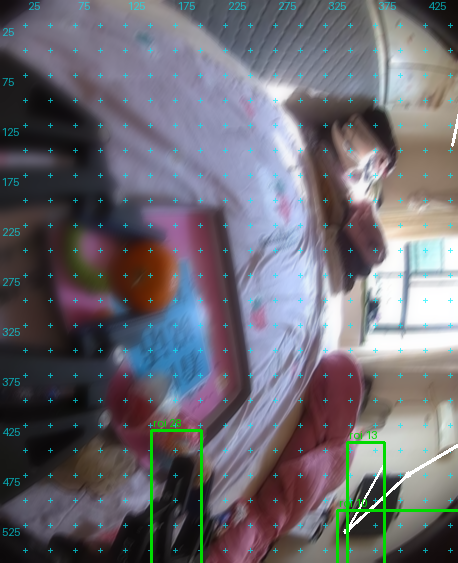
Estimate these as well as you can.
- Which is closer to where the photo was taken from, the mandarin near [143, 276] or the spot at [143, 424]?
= mandarin near [143, 276]
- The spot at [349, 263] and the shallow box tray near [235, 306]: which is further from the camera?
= spot at [349, 263]
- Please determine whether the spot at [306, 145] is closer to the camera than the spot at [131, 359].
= No
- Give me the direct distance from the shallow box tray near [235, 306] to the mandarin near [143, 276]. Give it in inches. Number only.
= 9.1
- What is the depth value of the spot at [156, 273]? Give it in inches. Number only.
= 3.9
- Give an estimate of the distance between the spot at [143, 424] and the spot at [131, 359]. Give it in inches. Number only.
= 2.6
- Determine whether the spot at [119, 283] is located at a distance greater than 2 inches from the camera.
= Yes
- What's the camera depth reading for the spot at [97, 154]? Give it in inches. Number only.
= 2.6
